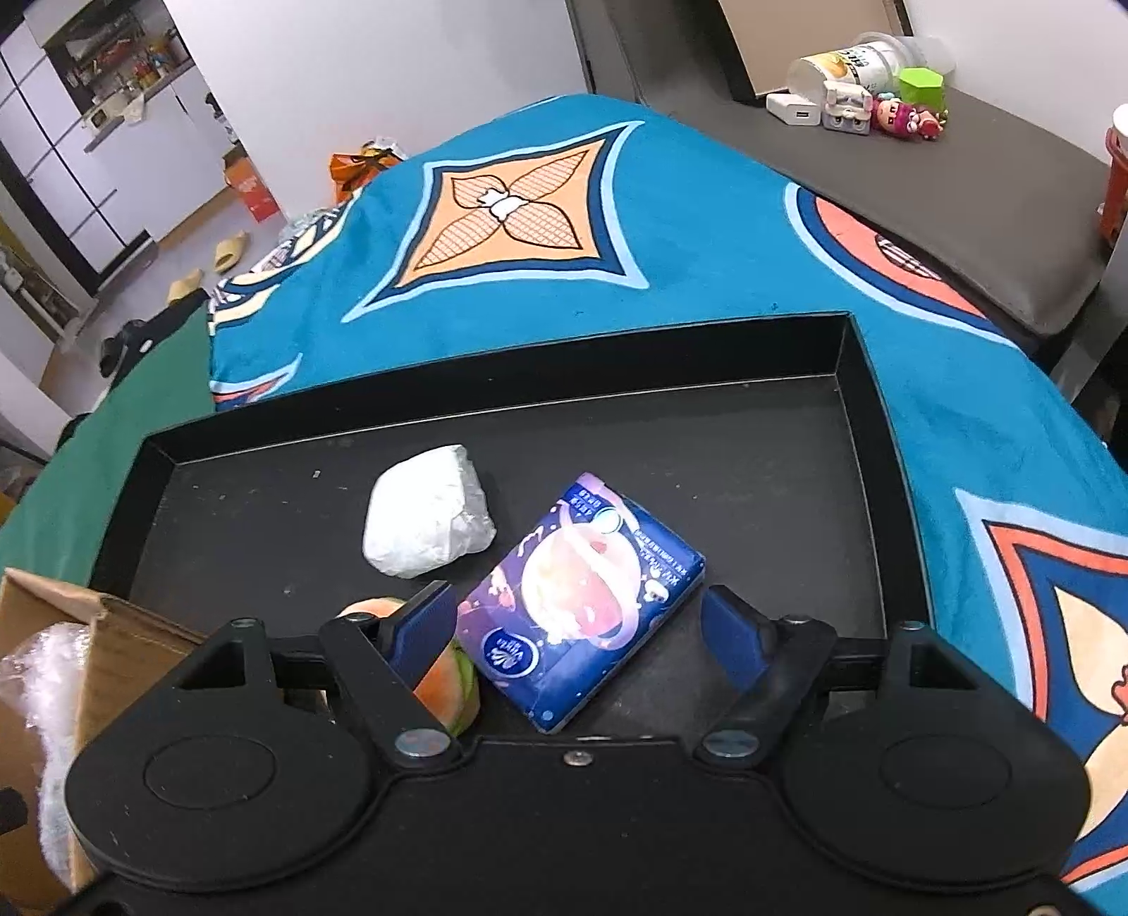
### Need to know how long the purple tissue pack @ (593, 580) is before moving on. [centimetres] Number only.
7.1

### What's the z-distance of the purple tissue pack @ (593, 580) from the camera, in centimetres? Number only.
15.6

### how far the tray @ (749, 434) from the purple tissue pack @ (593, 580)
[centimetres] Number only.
8.3

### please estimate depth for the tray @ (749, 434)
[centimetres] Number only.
19.1

